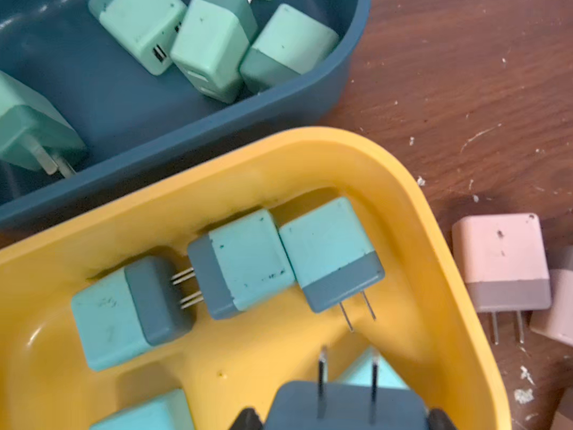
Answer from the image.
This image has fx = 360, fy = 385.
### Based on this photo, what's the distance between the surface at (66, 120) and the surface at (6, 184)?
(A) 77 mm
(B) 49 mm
B

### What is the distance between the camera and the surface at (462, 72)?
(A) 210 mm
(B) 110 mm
A

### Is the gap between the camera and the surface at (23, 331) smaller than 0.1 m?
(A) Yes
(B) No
B

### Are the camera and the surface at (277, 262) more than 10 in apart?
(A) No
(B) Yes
A

